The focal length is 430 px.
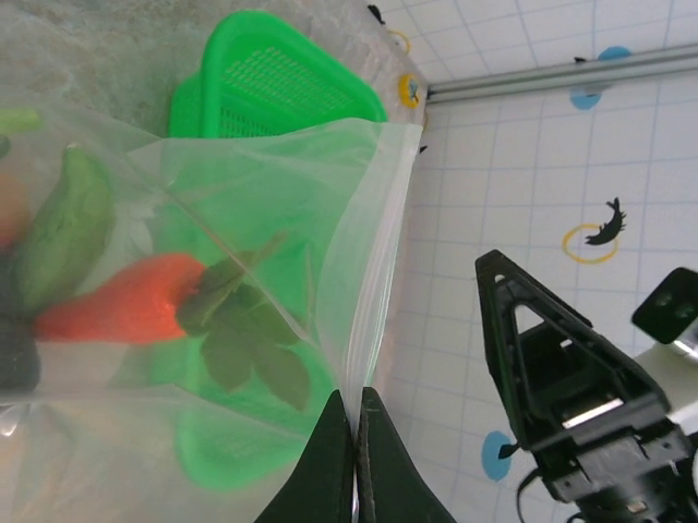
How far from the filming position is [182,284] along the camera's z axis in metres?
0.324

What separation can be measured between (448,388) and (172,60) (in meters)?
0.679

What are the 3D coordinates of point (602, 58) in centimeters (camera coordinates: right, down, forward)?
(42.0, -33.8, 69.7)

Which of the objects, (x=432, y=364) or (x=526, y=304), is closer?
(x=526, y=304)

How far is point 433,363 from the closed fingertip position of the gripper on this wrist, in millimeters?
753

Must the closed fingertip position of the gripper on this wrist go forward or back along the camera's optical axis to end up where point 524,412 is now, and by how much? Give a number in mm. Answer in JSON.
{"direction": "forward", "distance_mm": 105}

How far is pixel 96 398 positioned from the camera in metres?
0.306

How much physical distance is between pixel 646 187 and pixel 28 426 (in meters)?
0.820

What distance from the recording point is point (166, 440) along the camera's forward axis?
0.340 m

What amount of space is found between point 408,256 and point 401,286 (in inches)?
2.41

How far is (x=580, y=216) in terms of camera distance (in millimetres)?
715

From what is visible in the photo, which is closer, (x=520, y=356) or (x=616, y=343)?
(x=520, y=356)

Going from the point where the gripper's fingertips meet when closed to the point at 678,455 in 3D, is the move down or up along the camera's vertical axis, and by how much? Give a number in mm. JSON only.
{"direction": "down", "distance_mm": 51}

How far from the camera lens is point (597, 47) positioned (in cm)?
67.4

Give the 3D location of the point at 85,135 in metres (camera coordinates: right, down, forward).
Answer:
(-0.189, -0.092, 0.305)

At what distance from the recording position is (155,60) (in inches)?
13.94

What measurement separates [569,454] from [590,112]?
707 millimetres

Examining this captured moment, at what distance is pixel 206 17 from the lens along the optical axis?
39.2 centimetres

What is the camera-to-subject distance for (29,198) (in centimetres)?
27.7

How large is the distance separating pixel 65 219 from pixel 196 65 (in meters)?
0.188

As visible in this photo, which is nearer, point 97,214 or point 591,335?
point 591,335

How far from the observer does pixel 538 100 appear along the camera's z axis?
2.541ft

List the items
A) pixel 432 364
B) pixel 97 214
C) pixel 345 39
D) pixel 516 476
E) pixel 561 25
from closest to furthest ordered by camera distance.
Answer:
pixel 97 214, pixel 345 39, pixel 561 25, pixel 516 476, pixel 432 364

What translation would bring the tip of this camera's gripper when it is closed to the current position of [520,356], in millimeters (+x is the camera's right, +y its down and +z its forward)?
(81, 11, 106)

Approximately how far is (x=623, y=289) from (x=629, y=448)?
1.892 ft

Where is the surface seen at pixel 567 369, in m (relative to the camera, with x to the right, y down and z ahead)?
(0.109, 0.052, 0.209)

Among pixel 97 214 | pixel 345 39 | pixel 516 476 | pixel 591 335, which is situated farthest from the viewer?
pixel 516 476
